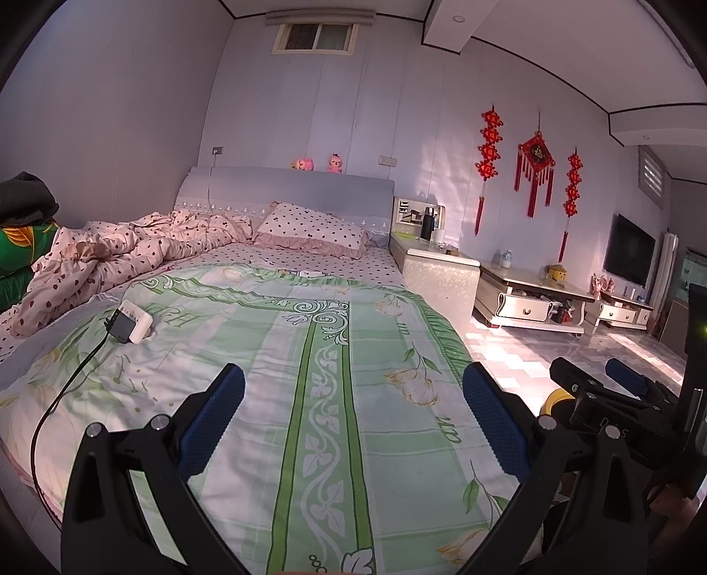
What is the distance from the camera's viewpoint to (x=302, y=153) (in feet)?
7.649

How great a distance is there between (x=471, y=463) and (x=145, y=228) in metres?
2.036

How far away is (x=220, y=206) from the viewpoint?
82.06 inches

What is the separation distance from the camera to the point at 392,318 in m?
0.750

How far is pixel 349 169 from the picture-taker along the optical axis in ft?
7.801

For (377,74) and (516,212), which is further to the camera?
(516,212)

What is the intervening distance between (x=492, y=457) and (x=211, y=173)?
2810 millimetres

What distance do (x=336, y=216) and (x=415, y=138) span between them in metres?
1.136

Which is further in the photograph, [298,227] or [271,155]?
[271,155]

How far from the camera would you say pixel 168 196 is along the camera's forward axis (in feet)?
6.477

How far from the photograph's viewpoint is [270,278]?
0.975m

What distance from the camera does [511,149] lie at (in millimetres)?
2236

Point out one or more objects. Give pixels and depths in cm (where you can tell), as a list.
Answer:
- green flowered blanket (354, 354): 57.6 cm
- crumpled dotted quilt (111, 252)
- black charger (122, 325): 44.3 cm

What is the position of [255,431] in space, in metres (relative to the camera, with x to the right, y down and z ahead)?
(-0.140, 0.204, 0.327)

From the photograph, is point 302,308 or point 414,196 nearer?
point 302,308

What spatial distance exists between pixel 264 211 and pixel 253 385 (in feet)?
6.281

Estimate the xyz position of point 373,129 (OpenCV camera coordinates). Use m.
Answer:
(0.177, -1.485, 2.256)

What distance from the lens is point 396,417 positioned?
39.6 centimetres
